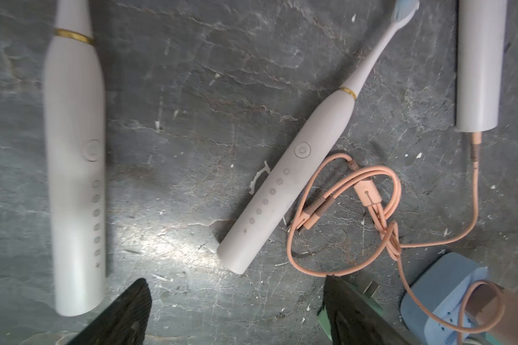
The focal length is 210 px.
the electric toothbrush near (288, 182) horizontal side vs hand ... Right.
gripper advance needed to reach the electric toothbrush ... 5.9 centimeters.
the electric toothbrush offset above or below gripper aim (wrist camera) ... Up 2.1 centimeters.
